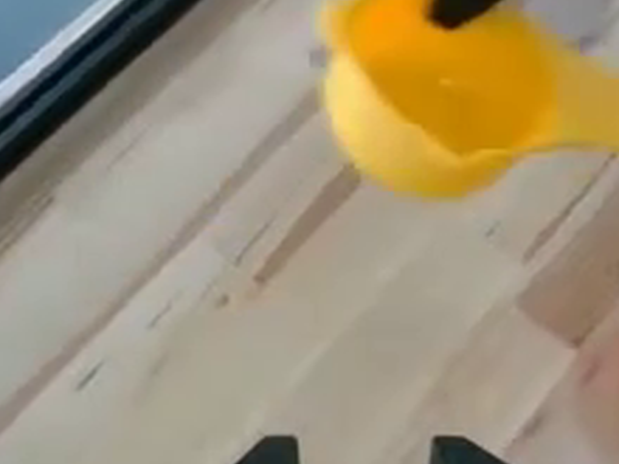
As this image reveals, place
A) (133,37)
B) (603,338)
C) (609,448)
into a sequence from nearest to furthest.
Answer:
(609,448)
(603,338)
(133,37)

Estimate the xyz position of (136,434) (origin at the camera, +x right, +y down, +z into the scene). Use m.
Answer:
(-0.078, 0.092, 0.404)

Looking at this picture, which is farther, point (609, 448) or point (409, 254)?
point (409, 254)

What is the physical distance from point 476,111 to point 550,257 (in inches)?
6.68

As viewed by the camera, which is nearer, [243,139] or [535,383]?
[535,383]

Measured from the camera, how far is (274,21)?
0.518 meters

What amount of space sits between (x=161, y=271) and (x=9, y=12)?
1.293 metres

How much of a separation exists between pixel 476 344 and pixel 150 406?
0.155m

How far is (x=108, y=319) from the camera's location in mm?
431

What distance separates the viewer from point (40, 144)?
18.74 inches

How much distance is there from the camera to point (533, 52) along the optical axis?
308mm

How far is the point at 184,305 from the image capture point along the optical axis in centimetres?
43.5

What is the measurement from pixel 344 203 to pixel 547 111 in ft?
0.591

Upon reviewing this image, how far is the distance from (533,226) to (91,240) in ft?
0.720

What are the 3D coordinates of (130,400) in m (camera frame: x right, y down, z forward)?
(-0.082, 0.078, 0.412)

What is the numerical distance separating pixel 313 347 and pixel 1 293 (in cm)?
15.3

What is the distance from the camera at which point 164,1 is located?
1.657 ft

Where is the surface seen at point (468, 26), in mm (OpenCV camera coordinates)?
(52, -67, 310)

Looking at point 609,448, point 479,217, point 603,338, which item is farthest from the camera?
point 479,217

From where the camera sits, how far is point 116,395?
41.3 cm

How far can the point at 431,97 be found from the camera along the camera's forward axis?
0.998ft

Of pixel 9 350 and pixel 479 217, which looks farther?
pixel 479 217

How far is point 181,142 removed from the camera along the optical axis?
479mm
